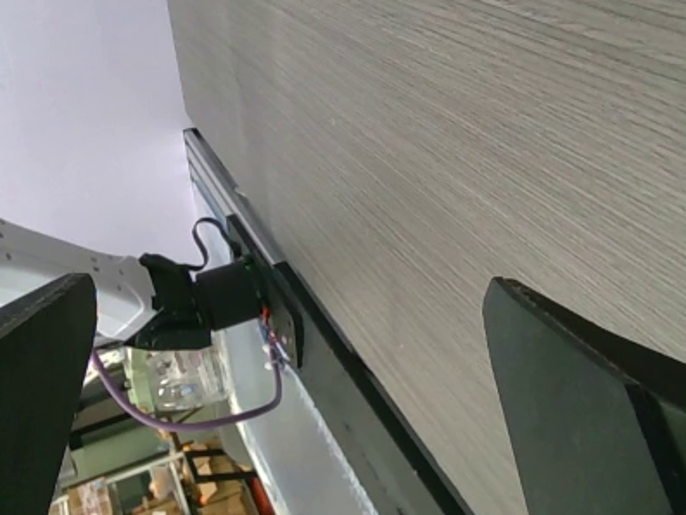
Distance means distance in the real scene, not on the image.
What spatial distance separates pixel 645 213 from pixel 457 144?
0.100 meters

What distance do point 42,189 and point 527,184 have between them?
0.757 meters

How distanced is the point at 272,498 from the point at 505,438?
0.806m

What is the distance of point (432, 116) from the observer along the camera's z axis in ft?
1.004

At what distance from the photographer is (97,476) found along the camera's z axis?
354.8 cm

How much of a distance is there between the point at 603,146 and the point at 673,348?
6.7 centimetres

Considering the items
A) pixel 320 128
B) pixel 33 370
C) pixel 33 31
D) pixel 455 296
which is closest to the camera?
pixel 33 370

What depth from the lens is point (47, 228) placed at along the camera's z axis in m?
0.884

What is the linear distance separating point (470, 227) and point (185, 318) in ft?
1.285

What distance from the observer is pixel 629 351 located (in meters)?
0.101

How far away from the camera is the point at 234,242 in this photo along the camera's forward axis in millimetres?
738

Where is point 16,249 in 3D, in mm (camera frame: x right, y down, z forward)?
(-245, -6, 493)

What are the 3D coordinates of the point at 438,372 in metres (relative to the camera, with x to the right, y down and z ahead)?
(0.052, 0.063, 0.384)

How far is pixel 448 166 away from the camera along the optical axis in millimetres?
307

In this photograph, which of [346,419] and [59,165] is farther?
[59,165]

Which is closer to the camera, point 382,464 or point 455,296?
point 455,296

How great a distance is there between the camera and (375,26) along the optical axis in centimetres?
32.8

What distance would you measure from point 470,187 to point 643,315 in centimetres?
9.5

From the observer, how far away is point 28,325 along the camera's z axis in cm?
10.9

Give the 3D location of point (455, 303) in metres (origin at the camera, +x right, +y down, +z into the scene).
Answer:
(0.055, 0.022, 0.342)

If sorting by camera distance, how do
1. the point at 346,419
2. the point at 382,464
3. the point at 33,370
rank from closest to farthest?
1. the point at 33,370
2. the point at 382,464
3. the point at 346,419

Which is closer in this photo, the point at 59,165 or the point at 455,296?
the point at 455,296

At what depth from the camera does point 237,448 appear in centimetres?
147.8
